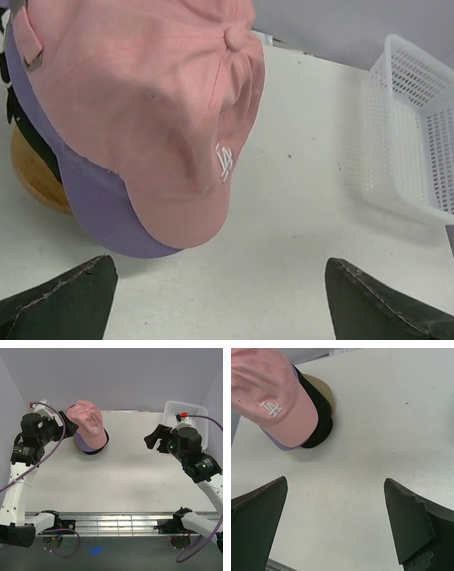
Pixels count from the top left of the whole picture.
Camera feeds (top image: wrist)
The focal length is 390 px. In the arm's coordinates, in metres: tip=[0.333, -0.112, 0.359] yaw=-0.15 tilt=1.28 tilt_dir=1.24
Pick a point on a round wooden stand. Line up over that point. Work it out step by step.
Round wooden stand: pixel (35, 171)
Spot straight below the gripper: (77, 328)
Gap right in the image ≈ -0.073 m
Gap up in the image ≈ 0.170 m
Image right, in the arm's axes = (cos(yaw), sin(yaw)) = (cos(-0.15), sin(-0.15)) = (0.989, -0.149)
Image up, in the arm's axes = (-sin(yaw), cos(yaw)) = (0.149, 0.989)
Move = gap right * image right + gap up * image up = -0.073 * (0.989, -0.149) + 0.170 * (0.149, 0.989) = (-0.047, 0.179) m
Target = tip + move = (0.333, -0.112) + (-0.047, 0.179) = (0.286, 0.067) m
Length of the move = sqrt((-0.047)^2 + 0.179^2) = 0.185 m
Lined up before the move (within 0.02 m)? 0.185 >= 0.02, so no
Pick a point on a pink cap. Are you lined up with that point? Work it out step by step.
Pink cap: pixel (152, 92)
Spot straight below the gripper: (77, 328)
Gap right in the image ≈ -0.017 m, after correcting for the viewing angle (in raw pixels, the point is right of the landing spot)
Gap up in the image ≈ 0.118 m
Image right, in the arm's axes = (cos(yaw), sin(yaw)) = (cos(-0.15), sin(-0.15)) = (0.989, -0.149)
Image up, in the arm's axes = (-sin(yaw), cos(yaw)) = (0.149, 0.989)
Move = gap right * image right + gap up * image up = -0.017 * (0.989, -0.149) + 0.118 * (0.149, 0.989) = (0.001, 0.119) m
Target = tip + move = (0.333, -0.112) + (0.001, 0.119) = (0.334, 0.007) m
Length of the move = sqrt(0.001^2 + 0.119^2) = 0.119 m
Lined up (within 0.02 m)? 0.119 >= 0.02, so no
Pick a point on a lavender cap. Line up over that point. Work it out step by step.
Lavender cap: pixel (103, 205)
Spot straight below the gripper: (77, 328)
Gap right in the image ≈ -0.013 m, after correcting for the viewing angle (in raw pixels, the point is right of the landing spot)
Gap up in the image ≈ 0.096 m
Image right, in the arm's axes = (cos(yaw), sin(yaw)) = (cos(-0.15), sin(-0.15)) = (0.989, -0.149)
Image up, in the arm's axes = (-sin(yaw), cos(yaw)) = (0.149, 0.989)
Move = gap right * image right + gap up * image up = -0.013 * (0.989, -0.149) + 0.096 * (0.149, 0.989) = (0.001, 0.097) m
Target = tip + move = (0.333, -0.112) + (0.001, 0.097) = (0.334, -0.015) m
Length of the move = sqrt(0.001^2 + 0.097^2) = 0.097 m
Lined up before the move (within 0.02 m)? 0.097 >= 0.02, so no
